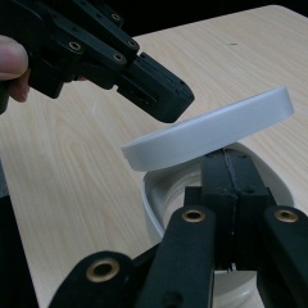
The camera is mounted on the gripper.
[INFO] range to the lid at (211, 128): 9 cm
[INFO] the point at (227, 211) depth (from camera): 8 cm
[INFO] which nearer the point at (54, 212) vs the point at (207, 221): The point at (207, 221)
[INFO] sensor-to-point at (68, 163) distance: 31 cm
